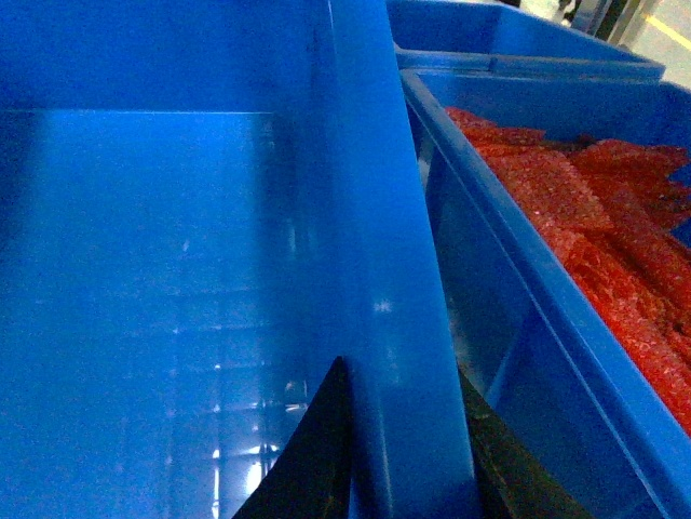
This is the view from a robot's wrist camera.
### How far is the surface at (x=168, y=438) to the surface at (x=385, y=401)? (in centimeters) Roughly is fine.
roughly 17cm

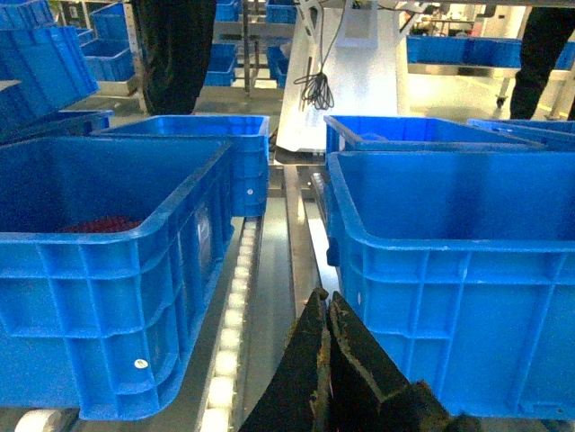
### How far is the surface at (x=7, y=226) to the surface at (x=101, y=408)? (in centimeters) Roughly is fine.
roughly 38cm

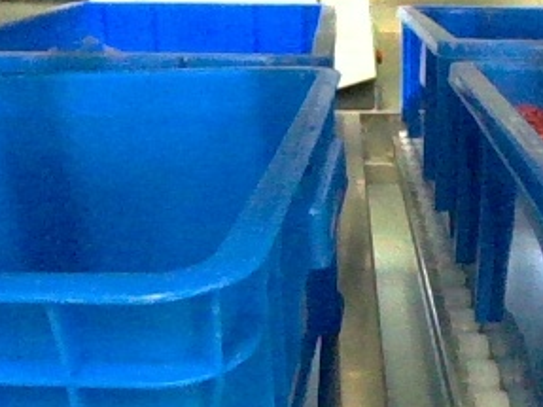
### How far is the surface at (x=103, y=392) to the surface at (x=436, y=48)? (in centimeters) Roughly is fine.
roughly 52cm

